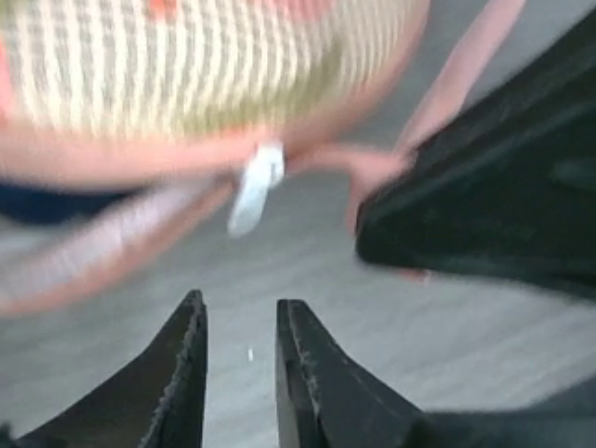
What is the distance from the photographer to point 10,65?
4.19 inches

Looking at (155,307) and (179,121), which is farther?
(155,307)

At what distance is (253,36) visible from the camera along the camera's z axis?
13.0cm

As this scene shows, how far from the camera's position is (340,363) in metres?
0.109

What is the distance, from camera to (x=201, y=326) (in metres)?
0.136

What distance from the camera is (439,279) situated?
0.280m

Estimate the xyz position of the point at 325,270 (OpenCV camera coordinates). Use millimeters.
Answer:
(10, 16, 256)

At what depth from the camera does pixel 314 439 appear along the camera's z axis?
8.0 centimetres

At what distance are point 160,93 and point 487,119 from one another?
0.180 ft

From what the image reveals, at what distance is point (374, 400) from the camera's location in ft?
0.306

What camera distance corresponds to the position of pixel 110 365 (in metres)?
0.219

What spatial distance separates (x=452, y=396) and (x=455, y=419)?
9.99 inches

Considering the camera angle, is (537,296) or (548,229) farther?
(537,296)

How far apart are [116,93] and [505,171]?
0.064 meters

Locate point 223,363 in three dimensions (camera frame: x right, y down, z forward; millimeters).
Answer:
(-24, 45, 236)

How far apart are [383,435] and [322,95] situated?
0.076 m

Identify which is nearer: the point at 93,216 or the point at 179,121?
the point at 179,121

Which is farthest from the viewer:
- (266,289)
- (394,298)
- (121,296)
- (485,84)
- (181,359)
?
(485,84)

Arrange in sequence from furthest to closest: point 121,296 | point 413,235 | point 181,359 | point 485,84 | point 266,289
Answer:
point 485,84
point 266,289
point 121,296
point 413,235
point 181,359

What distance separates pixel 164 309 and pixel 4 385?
0.170 feet

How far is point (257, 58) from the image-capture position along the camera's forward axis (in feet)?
0.422

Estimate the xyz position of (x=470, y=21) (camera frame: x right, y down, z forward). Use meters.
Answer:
(0.069, -0.081, 0.293)

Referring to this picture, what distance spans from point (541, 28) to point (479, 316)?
125mm
